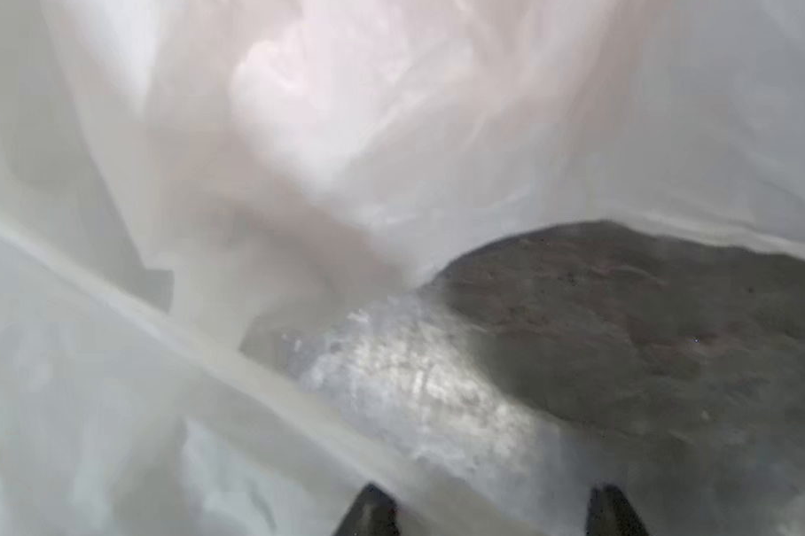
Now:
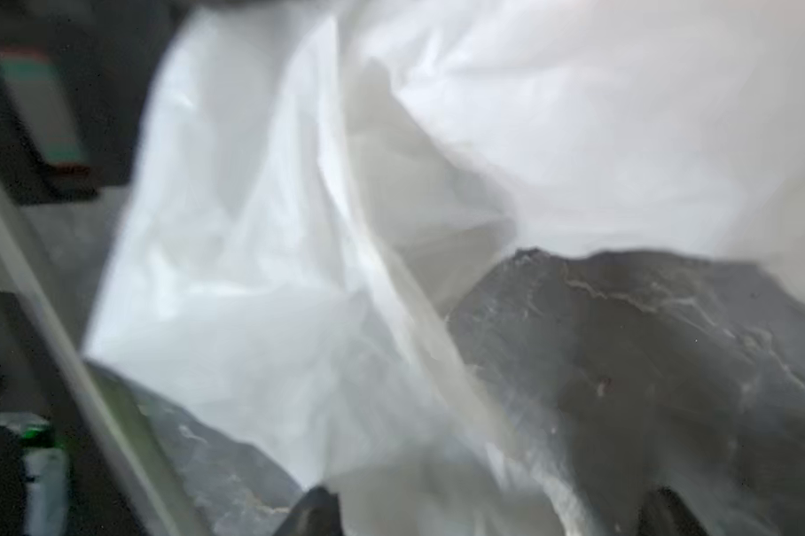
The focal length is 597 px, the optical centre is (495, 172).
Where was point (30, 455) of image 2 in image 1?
out of view
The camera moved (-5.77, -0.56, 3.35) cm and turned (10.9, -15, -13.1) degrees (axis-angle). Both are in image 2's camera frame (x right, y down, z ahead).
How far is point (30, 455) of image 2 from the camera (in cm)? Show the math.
Match in image 1: out of view, so can't triangulate
Estimated depth: about 20.1 cm
